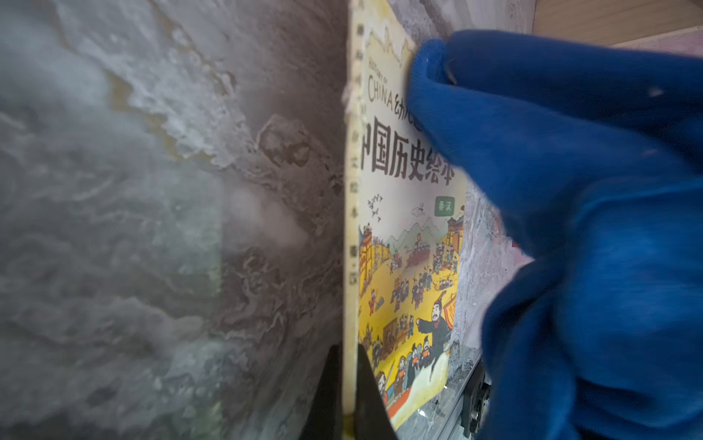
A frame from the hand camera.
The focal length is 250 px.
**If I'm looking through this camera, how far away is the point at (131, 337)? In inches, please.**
3.0

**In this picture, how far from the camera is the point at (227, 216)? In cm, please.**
9.1

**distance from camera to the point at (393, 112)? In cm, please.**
11.4

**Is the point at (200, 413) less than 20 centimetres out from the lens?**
Yes

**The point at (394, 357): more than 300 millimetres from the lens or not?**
No

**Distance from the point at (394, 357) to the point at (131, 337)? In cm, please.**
12.2

